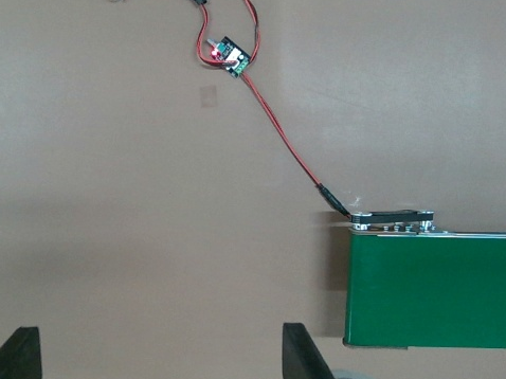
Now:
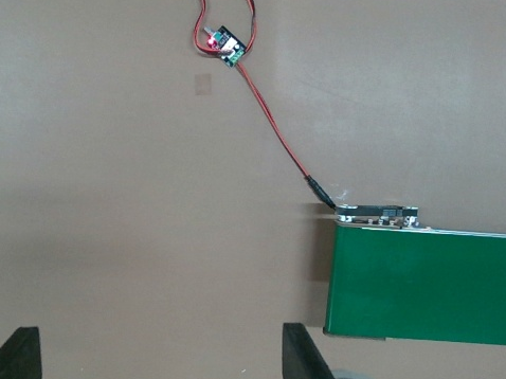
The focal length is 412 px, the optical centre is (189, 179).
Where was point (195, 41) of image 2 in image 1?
[198, 54]
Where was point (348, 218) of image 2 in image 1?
[363, 226]
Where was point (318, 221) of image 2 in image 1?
[332, 230]
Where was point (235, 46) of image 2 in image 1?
[239, 56]
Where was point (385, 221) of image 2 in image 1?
[401, 227]
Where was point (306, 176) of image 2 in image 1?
[317, 184]
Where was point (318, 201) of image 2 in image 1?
[330, 209]
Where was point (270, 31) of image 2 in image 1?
[274, 39]
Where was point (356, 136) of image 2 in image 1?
[366, 141]
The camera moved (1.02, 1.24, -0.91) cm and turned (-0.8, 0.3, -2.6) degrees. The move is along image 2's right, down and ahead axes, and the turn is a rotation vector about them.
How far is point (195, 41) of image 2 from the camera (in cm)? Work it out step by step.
Same point in image 1: (198, 54)
Lens distortion: small
Without the rotation = (198, 54) rotated by (0.8, -0.3, 2.6) degrees = (202, 48)
Parallax in x = 202 - 195 = 7 px, too small to triangulate
Depth ≈ 57.7 cm
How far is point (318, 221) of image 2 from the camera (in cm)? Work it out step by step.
Same point in image 1: (332, 230)
Lens distortion: small
Without the rotation = (332, 230) rotated by (0.8, -0.3, 2.6) degrees = (327, 230)
Parallax in x = 327 - 318 = 9 px, too small to triangulate
Depth ≈ 60.5 cm
